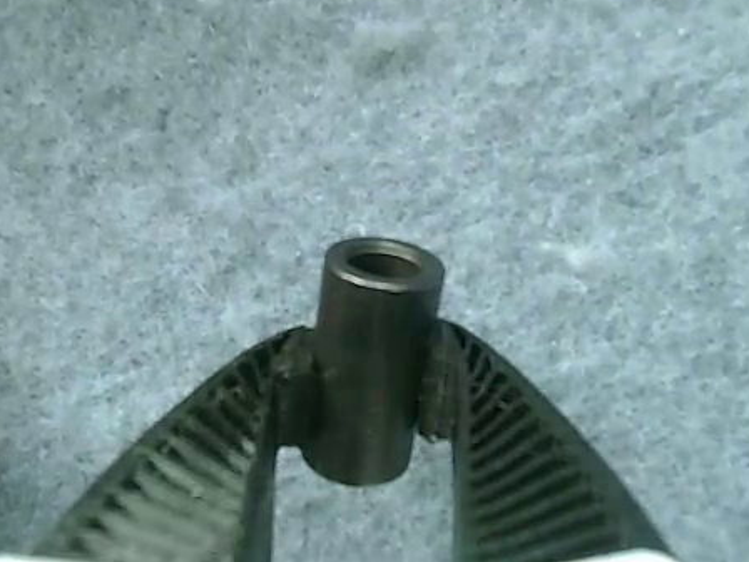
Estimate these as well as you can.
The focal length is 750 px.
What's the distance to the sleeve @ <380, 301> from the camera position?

Looks like 102 millimetres.

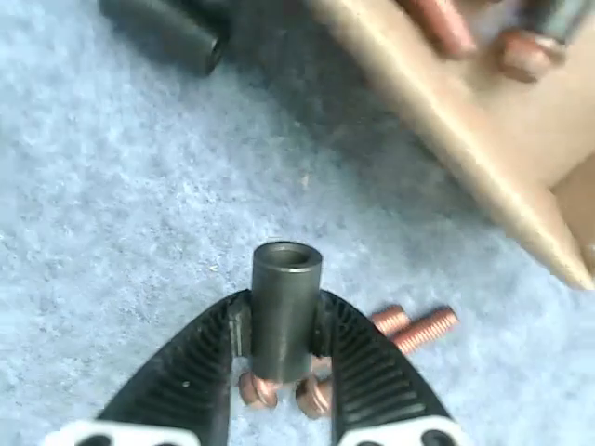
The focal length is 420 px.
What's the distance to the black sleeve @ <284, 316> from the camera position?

Looks like 109 millimetres.

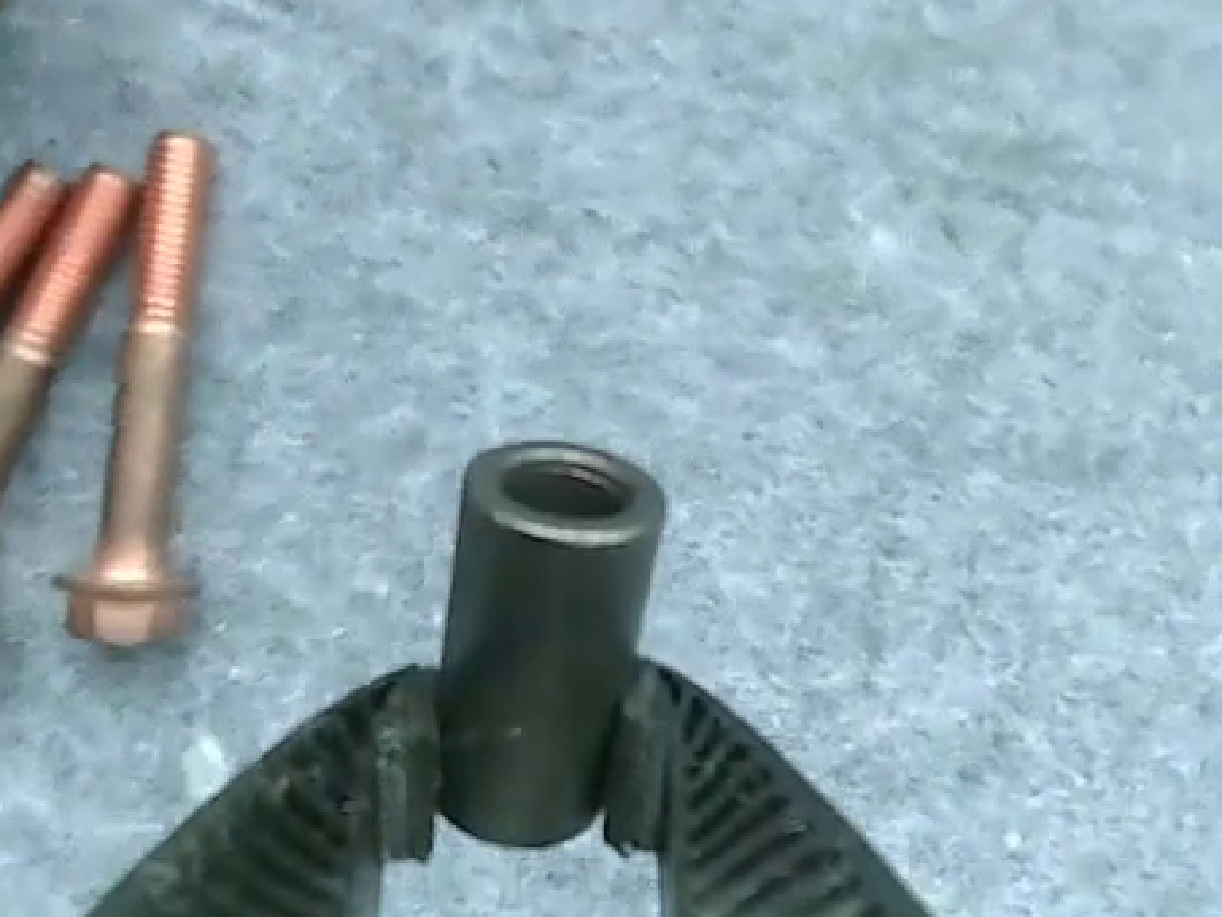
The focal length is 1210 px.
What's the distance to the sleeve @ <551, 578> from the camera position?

Looks like 106 millimetres.

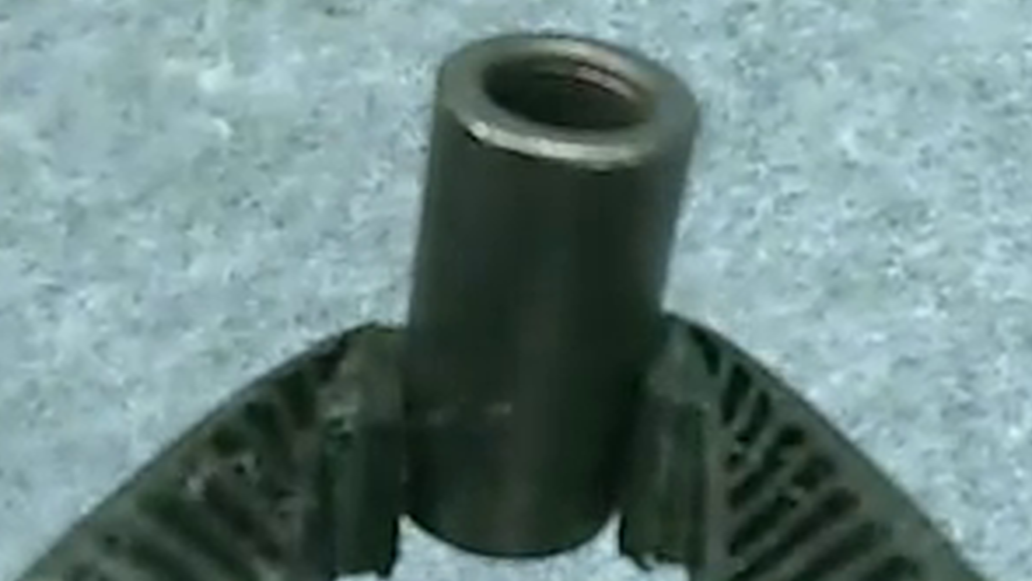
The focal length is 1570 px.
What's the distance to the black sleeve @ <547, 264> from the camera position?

Looks like 108 millimetres.

